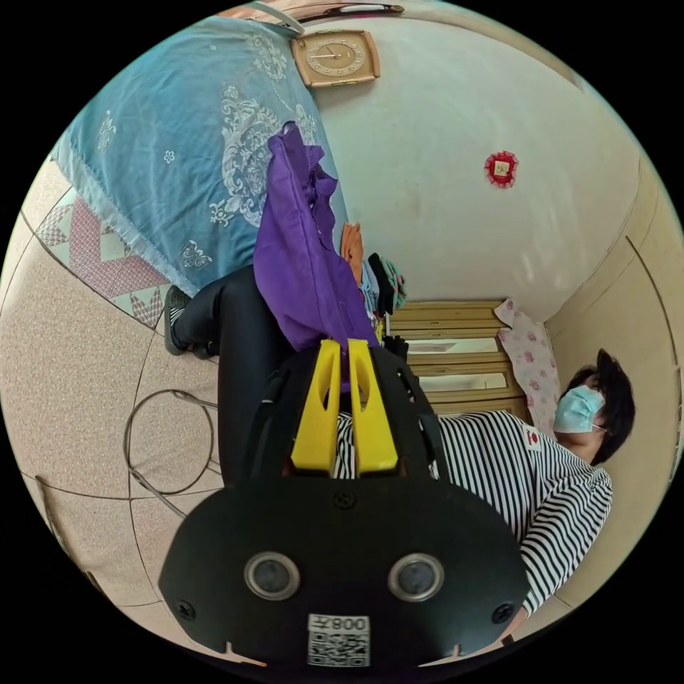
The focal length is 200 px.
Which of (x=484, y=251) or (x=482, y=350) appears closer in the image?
(x=484, y=251)

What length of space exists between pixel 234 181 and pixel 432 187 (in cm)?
130.3

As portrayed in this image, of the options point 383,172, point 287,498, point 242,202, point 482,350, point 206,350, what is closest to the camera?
point 287,498

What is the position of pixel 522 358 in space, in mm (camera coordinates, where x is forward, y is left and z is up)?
(1533, -1808, -132)

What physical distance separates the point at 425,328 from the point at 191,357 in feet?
6.47

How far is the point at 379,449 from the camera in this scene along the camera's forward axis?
0.213ft

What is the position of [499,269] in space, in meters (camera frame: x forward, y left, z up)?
(1.519, -1.518, 0.744)

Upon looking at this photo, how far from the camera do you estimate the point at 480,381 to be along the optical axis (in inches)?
65.62

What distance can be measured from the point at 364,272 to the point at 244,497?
4.679 feet

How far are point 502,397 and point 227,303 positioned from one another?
2217 millimetres

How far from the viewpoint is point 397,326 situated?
2.04 m

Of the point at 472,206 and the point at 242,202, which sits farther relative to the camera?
the point at 472,206

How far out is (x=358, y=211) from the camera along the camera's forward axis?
4.081ft

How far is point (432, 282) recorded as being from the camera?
1.86 m

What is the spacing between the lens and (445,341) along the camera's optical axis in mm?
1884

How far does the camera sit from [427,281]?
186.9cm

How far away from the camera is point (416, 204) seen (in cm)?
113.5

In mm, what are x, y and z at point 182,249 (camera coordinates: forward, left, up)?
(341, 378, 226)

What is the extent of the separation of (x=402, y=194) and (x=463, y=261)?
875mm

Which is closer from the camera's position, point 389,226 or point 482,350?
point 389,226

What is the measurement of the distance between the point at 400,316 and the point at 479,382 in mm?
1071

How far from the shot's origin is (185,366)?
0.69 metres

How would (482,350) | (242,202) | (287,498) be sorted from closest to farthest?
(287,498), (242,202), (482,350)
